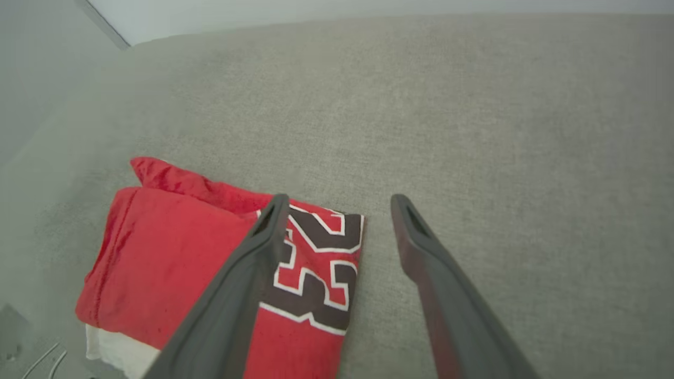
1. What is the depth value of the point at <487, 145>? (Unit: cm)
20.8
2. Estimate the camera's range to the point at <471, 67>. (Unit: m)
0.259
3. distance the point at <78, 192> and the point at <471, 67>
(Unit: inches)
18.5
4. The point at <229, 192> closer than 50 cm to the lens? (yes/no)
yes
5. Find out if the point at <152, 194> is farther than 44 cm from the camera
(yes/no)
no
